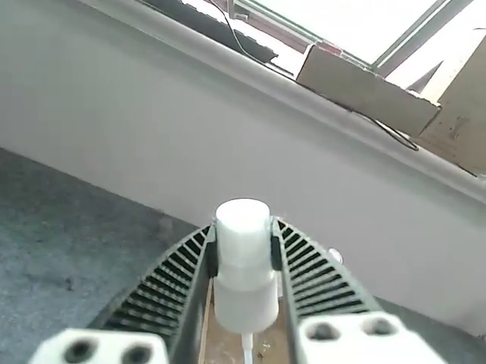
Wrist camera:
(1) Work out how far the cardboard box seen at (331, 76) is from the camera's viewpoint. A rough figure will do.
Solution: 41 centimetres
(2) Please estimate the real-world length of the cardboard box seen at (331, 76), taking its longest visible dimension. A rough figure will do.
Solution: 17 centimetres
